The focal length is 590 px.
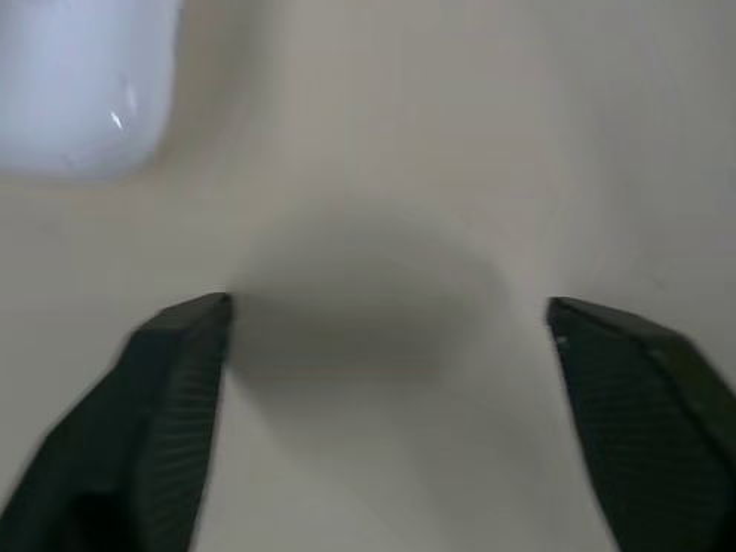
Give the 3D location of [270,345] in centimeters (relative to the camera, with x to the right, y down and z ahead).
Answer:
(-1.7, 1.2, 9.9)

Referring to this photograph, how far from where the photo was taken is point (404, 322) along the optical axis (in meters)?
0.10

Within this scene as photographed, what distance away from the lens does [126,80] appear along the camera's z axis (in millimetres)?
79

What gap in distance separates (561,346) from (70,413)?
7.3 cm

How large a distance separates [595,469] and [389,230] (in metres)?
0.05

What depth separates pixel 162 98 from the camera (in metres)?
0.09

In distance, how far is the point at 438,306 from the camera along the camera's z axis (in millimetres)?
102

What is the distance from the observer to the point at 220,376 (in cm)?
8.3

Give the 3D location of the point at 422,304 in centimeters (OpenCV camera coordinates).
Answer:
(0.9, 0.5, 10.1)

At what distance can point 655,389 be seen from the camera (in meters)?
0.07

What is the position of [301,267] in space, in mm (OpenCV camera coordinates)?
(-11, -1, 100)

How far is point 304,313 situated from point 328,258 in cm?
1.0

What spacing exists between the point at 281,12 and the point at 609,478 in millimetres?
88

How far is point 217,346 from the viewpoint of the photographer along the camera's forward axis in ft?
0.27

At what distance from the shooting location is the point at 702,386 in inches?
2.70

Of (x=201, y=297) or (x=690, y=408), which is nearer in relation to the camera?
(x=690, y=408)

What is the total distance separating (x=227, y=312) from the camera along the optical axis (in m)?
0.09

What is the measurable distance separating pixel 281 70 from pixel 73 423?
2.51 inches

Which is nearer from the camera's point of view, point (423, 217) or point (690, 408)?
point (690, 408)
